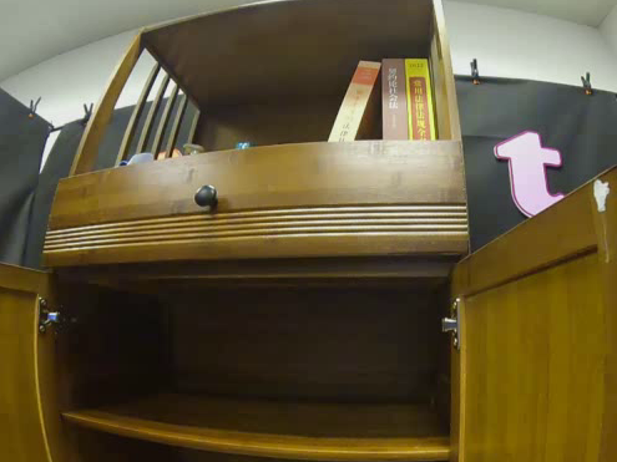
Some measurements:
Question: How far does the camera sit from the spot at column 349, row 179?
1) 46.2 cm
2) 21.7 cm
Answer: 1

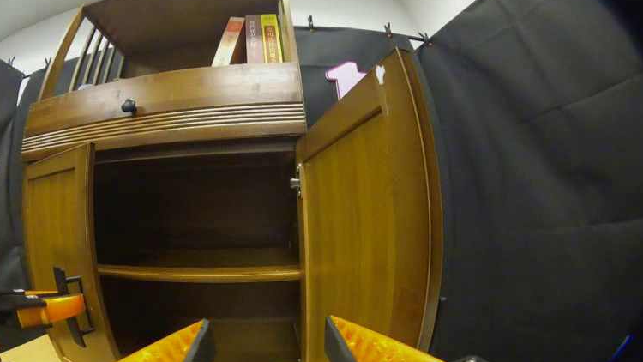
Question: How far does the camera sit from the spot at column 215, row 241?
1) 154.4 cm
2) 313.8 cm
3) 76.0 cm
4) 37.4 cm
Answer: 3

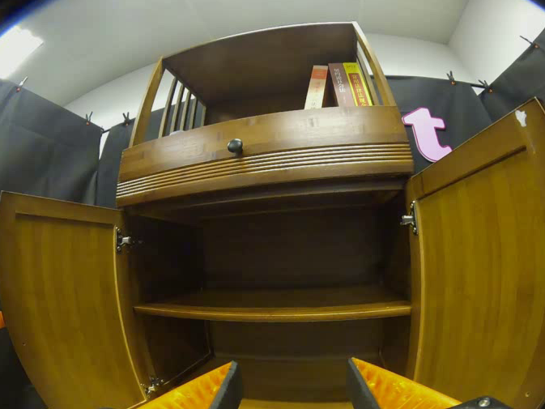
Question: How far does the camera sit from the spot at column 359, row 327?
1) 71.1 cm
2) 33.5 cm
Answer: 1

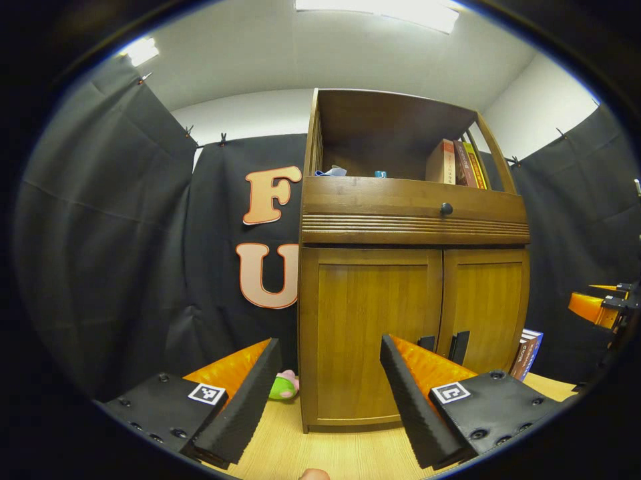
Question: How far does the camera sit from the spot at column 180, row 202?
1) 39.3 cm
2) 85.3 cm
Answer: 2

